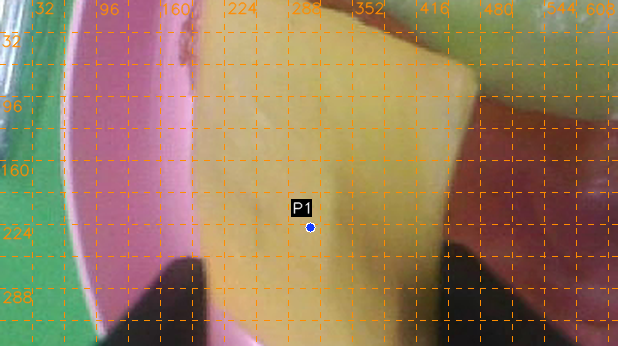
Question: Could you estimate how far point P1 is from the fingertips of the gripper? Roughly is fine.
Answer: 1 inch

